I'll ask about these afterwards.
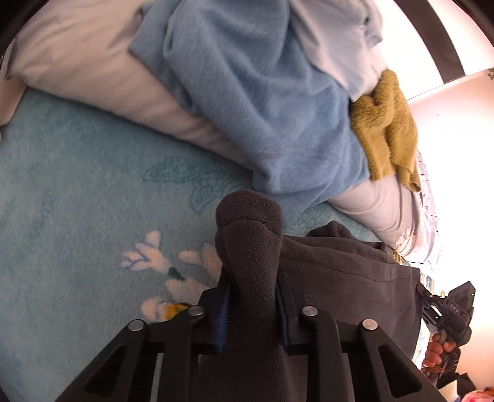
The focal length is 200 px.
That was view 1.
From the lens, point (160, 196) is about 13cm away.
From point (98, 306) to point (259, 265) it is 11cm.
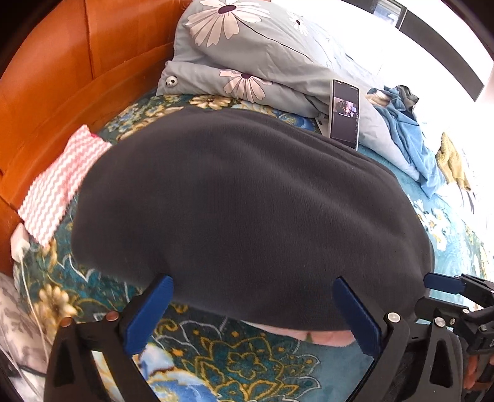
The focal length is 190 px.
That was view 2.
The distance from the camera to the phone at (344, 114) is 34cm.
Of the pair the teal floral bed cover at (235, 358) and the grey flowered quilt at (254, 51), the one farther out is the grey flowered quilt.
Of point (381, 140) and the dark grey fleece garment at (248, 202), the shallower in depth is the dark grey fleece garment at (248, 202).
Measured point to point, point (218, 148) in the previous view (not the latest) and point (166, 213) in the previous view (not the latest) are 7cm apart.
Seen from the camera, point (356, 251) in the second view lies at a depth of 13cm.
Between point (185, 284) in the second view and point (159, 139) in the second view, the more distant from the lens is point (159, 139) in the second view.
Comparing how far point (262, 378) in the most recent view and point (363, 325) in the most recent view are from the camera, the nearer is point (363, 325) in the most recent view.
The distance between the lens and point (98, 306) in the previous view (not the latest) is 9cm.
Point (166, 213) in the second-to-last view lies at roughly 13cm from the camera.
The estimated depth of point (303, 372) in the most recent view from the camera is 15cm.
